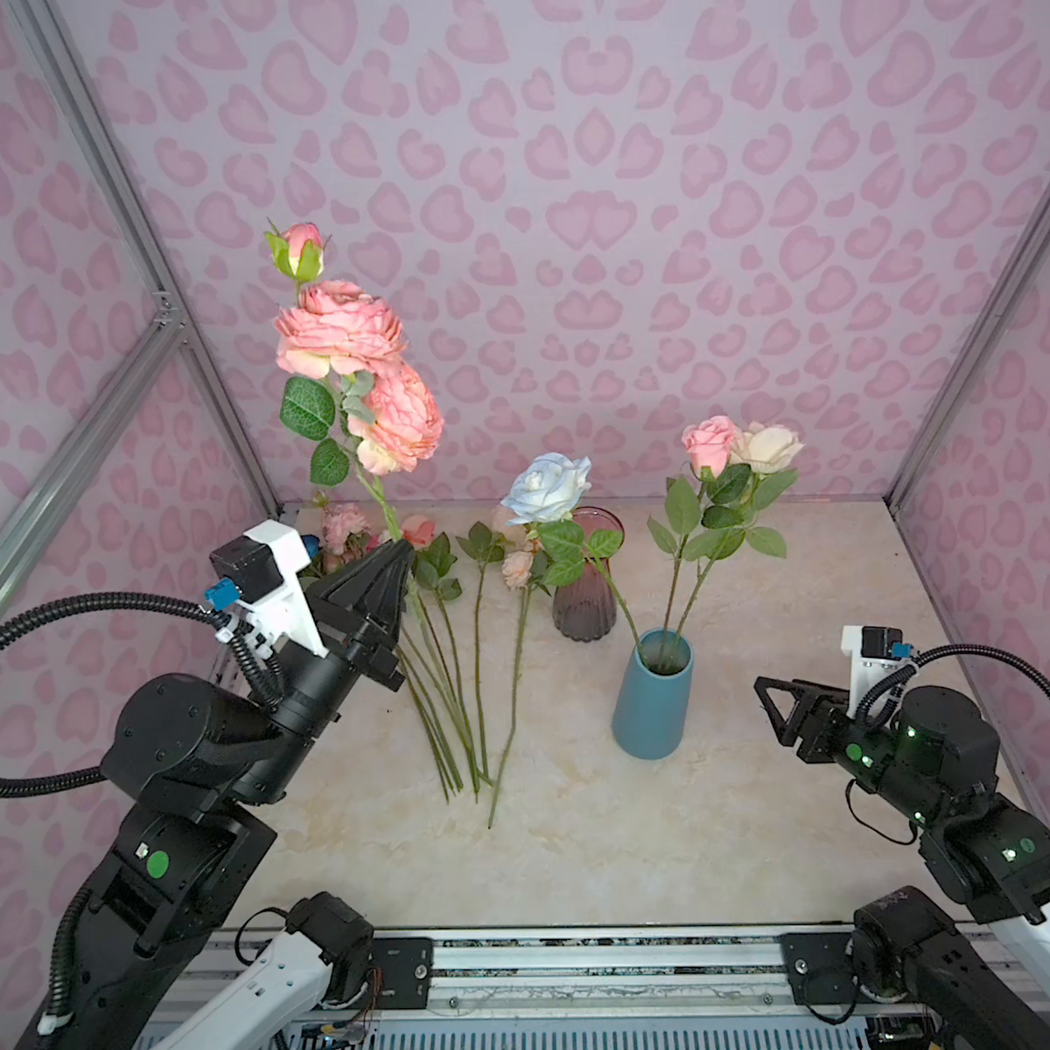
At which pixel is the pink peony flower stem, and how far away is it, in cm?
(343, 521), 104.6 cm
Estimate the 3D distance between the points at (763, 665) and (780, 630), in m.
0.086
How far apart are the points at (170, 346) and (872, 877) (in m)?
1.155
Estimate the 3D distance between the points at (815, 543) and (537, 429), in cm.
54.0
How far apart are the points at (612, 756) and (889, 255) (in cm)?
80.3
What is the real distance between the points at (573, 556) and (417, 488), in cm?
67.0
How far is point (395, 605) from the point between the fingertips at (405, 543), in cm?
4.8
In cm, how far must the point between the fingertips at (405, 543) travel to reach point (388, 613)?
5.6
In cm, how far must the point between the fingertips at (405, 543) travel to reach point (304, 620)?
10.9
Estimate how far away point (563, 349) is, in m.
1.036
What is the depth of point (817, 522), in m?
1.207
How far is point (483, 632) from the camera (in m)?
1.055
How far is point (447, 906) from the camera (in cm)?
80.3
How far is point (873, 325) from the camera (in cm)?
99.7
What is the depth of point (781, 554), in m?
0.727
